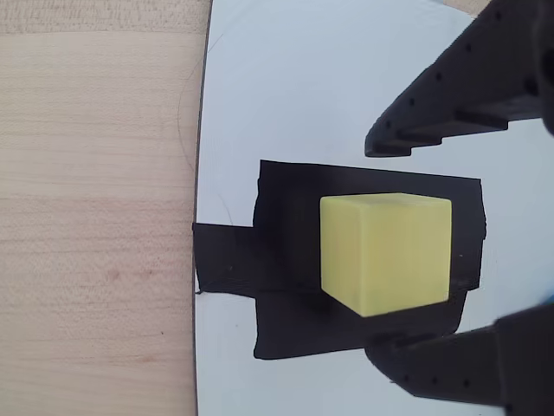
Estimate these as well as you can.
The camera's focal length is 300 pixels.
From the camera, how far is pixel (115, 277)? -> About 15.1 cm.
